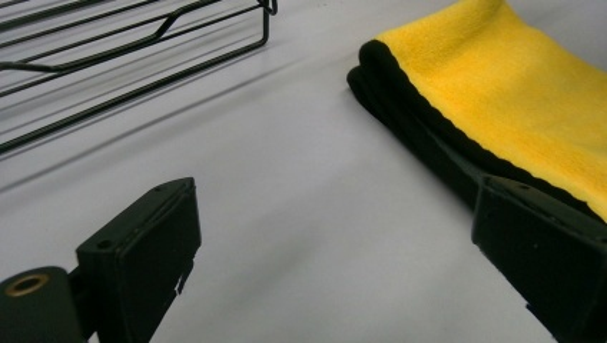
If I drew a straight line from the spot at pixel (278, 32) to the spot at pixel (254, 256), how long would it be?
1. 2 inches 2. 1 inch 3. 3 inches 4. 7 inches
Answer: 4.
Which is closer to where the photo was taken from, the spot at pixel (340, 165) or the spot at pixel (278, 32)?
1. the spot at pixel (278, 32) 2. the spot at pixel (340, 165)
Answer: 2.
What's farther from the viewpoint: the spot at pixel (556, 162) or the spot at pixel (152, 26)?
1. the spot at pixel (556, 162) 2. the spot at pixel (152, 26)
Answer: 2.
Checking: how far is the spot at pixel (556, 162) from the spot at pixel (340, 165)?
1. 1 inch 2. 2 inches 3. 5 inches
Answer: 3.
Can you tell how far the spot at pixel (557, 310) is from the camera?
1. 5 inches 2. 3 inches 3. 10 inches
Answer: 2.
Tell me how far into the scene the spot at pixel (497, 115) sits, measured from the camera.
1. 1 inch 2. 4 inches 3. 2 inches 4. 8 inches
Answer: 4.
